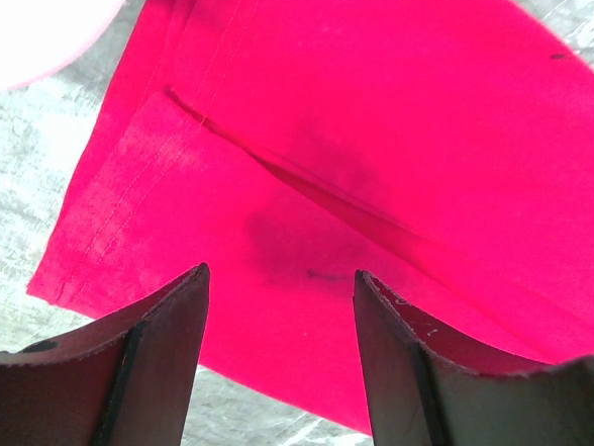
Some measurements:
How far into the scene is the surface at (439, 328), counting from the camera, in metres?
about 0.090 metres

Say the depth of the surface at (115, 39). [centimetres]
about 16.0 centimetres

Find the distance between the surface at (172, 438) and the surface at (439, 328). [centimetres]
about 7.8 centimetres

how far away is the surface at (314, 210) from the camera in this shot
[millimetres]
about 189 millimetres

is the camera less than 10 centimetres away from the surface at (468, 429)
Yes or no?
yes

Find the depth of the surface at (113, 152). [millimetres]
about 169 millimetres

